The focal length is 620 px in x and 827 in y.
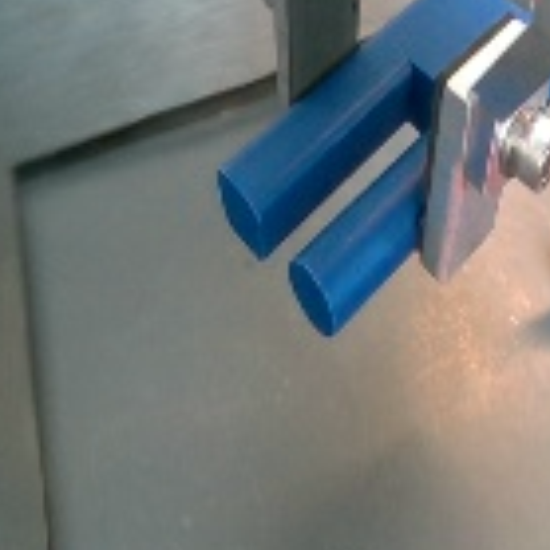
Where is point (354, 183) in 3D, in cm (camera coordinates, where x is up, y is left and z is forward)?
(3.1, -3.6, 28.0)

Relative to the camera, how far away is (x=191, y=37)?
295 mm

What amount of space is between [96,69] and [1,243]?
0.073 m

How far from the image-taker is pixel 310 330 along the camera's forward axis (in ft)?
0.805

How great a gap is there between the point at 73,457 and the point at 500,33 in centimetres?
18.2

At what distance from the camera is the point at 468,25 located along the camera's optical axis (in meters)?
0.170

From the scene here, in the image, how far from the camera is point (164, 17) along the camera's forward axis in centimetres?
29.2

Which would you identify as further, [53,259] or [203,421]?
[53,259]

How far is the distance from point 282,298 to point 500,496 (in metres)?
0.101

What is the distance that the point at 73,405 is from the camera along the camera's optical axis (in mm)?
239

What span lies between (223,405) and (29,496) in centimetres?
6.8

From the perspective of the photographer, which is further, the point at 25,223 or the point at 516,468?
the point at 25,223

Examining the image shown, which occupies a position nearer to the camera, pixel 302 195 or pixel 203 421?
pixel 302 195

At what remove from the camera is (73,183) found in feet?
0.959

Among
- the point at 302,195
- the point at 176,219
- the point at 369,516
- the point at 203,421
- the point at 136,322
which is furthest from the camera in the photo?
the point at 176,219

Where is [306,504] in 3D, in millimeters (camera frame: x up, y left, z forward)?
(-60, -11, 213)

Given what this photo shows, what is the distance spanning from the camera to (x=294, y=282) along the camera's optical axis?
0.146m

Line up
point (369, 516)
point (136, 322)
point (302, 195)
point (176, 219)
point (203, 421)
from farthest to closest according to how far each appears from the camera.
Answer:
1. point (176, 219)
2. point (136, 322)
3. point (203, 421)
4. point (369, 516)
5. point (302, 195)

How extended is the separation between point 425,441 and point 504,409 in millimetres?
32

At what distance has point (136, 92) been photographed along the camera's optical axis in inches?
11.54

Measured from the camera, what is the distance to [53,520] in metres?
0.219

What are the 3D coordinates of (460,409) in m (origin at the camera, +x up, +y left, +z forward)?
(-0.038, -0.069, 0.224)
